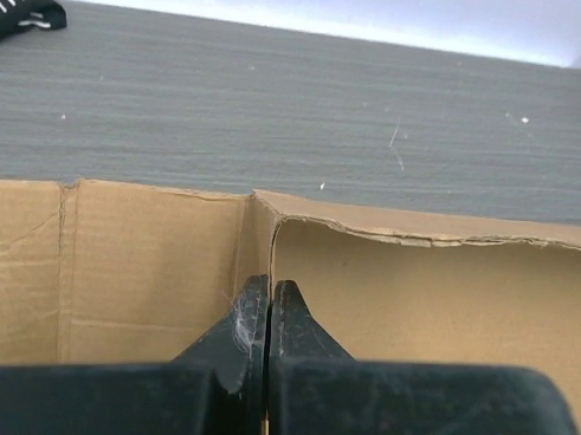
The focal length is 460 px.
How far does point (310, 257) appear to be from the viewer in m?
0.196

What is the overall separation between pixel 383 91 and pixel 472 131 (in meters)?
0.093

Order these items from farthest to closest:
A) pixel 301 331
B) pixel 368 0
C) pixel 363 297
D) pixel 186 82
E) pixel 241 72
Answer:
1. pixel 368 0
2. pixel 241 72
3. pixel 186 82
4. pixel 363 297
5. pixel 301 331

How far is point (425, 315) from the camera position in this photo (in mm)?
214

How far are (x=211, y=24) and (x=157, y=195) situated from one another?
0.336 meters

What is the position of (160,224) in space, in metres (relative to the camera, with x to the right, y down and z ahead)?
(-0.051, 0.003, 0.179)

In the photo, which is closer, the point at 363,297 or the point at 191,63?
the point at 363,297

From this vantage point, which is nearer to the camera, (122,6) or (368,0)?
(122,6)

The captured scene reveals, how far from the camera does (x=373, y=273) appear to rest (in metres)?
0.206

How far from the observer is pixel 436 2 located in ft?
1.681

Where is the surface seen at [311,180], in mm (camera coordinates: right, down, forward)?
(16, -29, 363)

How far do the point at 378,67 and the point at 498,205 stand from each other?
0.607ft

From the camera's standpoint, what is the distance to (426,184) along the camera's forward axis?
391mm

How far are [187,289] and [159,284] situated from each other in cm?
1.2

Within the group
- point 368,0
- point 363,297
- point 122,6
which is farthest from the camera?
point 368,0

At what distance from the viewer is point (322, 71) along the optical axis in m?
0.453

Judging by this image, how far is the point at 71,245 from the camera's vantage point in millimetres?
172

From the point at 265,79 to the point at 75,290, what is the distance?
0.977 ft

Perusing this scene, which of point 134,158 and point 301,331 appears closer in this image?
point 301,331

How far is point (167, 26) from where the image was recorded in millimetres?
439

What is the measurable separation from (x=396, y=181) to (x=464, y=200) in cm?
6.0

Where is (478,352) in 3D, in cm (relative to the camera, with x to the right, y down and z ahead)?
(8.8, 6.4, 21.8)

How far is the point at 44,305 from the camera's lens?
0.576ft
